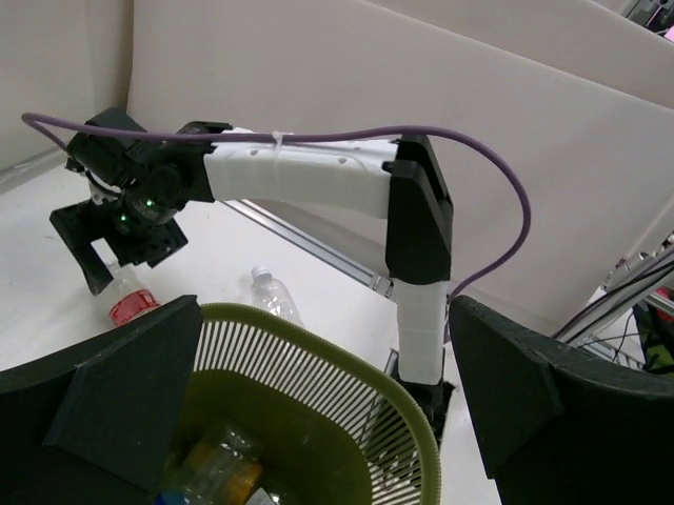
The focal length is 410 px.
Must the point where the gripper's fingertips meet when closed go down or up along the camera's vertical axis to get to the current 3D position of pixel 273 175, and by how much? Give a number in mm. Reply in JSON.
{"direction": "up", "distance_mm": 94}

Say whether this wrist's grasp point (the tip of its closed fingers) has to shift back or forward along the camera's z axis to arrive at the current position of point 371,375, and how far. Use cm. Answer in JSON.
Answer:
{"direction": "forward", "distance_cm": 20.7}

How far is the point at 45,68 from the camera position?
682 mm

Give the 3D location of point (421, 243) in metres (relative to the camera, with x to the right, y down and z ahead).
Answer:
(0.075, -0.014, 0.378)

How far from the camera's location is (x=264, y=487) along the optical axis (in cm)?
49.0

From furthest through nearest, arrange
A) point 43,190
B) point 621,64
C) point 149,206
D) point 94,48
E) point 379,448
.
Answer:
point 94,48
point 43,190
point 621,64
point 149,206
point 379,448

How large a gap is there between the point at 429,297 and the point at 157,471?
0.353 metres

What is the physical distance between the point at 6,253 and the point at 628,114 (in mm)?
948

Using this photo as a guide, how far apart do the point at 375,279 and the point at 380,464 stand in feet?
1.665

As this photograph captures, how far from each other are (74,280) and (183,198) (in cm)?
32.3

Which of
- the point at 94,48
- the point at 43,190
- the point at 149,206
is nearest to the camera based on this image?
the point at 149,206

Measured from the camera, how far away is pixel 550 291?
2.618ft

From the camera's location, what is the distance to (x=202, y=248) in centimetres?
74.3

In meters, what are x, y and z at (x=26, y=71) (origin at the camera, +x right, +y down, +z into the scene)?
(-0.502, -0.301, 0.654)

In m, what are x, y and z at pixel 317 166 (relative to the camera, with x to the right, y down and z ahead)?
(-0.020, -0.082, 0.369)

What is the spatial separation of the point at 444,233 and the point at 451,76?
15.35 inches

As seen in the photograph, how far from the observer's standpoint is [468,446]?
66.5cm

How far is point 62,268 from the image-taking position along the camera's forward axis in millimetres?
623

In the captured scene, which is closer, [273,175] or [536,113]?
[273,175]

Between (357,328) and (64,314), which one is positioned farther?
(357,328)

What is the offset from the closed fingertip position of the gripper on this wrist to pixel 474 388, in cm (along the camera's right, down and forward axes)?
(4.6, 2.3, -2.6)

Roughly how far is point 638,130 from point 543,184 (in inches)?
5.82

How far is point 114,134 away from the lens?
0.407 m

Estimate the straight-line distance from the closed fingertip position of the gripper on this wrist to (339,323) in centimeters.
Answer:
60.2

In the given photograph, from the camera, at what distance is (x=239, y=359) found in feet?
1.295

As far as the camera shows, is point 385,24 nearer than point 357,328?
Yes

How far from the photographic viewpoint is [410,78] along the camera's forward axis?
678mm
